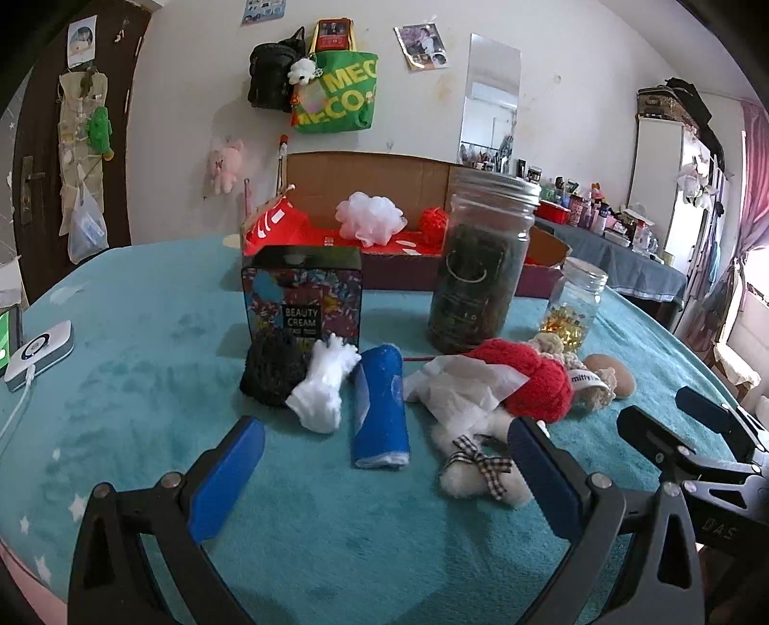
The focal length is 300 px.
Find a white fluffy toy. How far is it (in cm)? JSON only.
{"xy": [481, 469], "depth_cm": 11.3}
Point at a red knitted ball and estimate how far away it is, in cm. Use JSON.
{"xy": [530, 387], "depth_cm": 14.6}
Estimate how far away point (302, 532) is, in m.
0.094
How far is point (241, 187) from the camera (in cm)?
115.3
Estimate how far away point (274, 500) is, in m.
0.103
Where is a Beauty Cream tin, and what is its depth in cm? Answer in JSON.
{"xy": [302, 298], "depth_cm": 15.8}
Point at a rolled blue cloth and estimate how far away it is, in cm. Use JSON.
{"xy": [381, 407], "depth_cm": 13.9}
